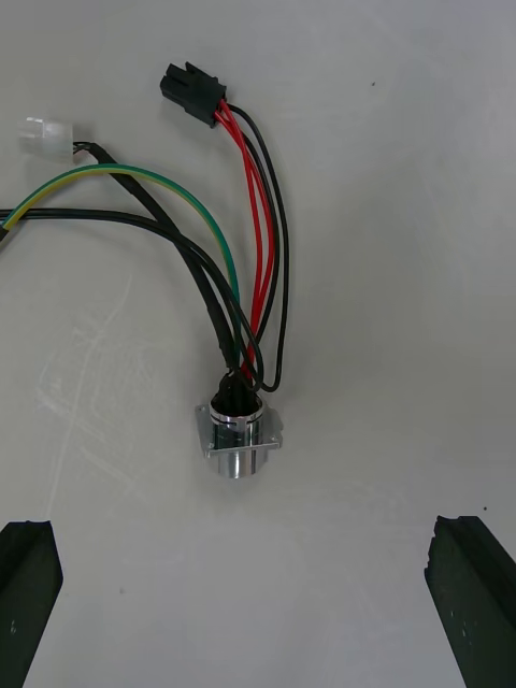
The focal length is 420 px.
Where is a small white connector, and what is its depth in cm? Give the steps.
Location: (44, 135)
Edges: (43, 157), (50, 120)
Size in the image = √((50 − 43)² + (157 − 120)²) = 38 px
Physical size ≈ 1.5 cm
Distance from the camera = focal length × physical size / size in the image = 420 × 1.5 / 38 = 16.6 cm
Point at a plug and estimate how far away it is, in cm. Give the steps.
Location: (194, 91)
Edges: (165, 74), (219, 105)
Size in the image = √((219 − 165)² + (105 − 74)²) = 62 px
Physical size ≈ 2.4 cm
Distance from the camera = focal length × physical size / size in the image = 420 × 2.4 / 62 = 16.3 cm
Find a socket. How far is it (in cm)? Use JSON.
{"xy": [242, 430], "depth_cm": 15.7}
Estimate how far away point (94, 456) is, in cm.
17.9
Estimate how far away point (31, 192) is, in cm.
17.0
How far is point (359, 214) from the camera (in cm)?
18.1
